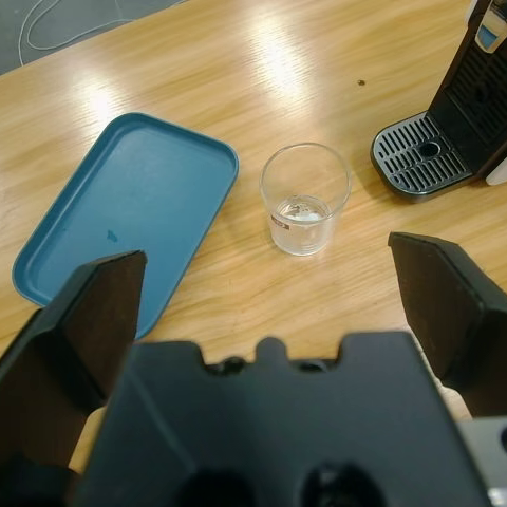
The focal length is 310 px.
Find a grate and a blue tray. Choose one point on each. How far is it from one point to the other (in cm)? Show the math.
Grate: at (417, 161), depth ≈ 30.7 cm
Blue tray: at (149, 189), depth ≈ 34.9 cm
Difference across the image ≈ 27.9 cm
Depth difference = 34.9 - 30.7 = 4.2 cm
Distance = sqrt(difference across the image^2 + depth difference^2) = sqrt(27.9^2 + 4.2^2) = 28.2 cm
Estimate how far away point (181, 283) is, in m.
0.317
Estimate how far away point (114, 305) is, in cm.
9.5
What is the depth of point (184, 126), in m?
0.371
